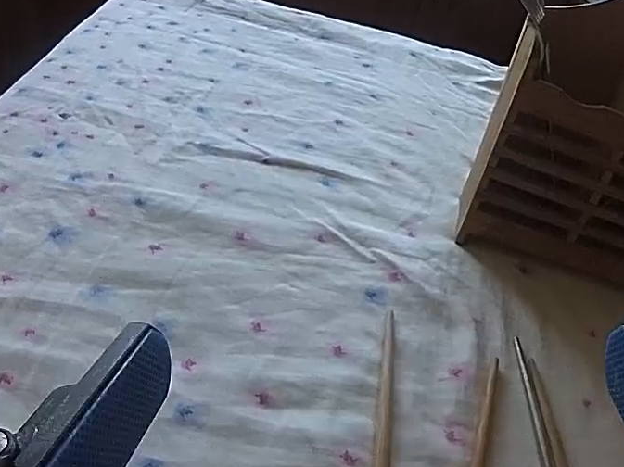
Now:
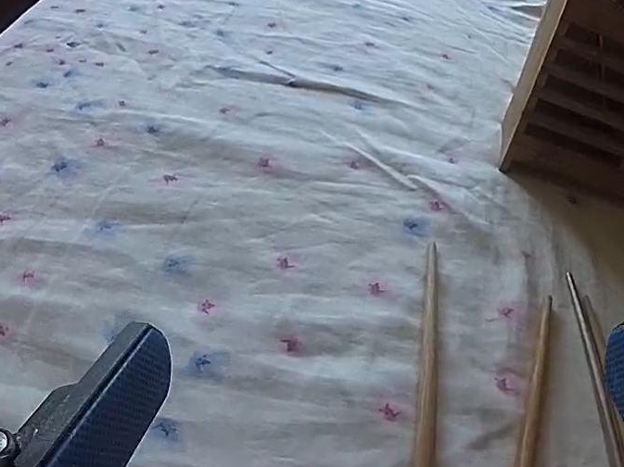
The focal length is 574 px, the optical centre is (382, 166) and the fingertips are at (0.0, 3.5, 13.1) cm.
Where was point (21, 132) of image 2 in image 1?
[19, 198]
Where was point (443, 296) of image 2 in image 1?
[399, 358]
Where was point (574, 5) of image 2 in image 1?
[522, 95]
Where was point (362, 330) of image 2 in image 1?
[325, 387]
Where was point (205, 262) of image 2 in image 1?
[187, 325]
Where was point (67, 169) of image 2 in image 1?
[62, 235]
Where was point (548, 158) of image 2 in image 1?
[500, 232]
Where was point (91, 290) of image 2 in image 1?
[87, 346]
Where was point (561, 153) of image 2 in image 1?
[512, 227]
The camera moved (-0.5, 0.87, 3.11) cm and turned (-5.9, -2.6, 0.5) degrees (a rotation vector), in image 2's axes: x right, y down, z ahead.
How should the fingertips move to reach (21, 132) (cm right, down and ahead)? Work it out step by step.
Same point in image 1: (19, 198)
Lens distortion: too large to triangulate
Depth ~ 24.3 cm
Right of the camera ~ -17.8 cm
Down from the camera ~ -1.7 cm
Offset = (right, down, depth) - fingertips = (-17.8, -1.7, 24.3) - (0.0, 3.5, 13.1) = (-17.8, -5.2, 11.2) cm
Would closing now pinch that exact spot? no
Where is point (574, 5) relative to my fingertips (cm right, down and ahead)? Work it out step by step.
Same point in image 1: (522, 95)
Lens distortion: too large to triangulate
Depth ~ 26.4 cm
Right of the camera ~ 9.5 cm
Down from the camera ~ -8.0 cm
Offset = (right, down, depth) - fingertips = (9.5, -8.0, 26.4) - (0.0, 3.5, 13.1) = (9.5, -11.5, 13.3) cm
Would closing now pinch that exact spot? no
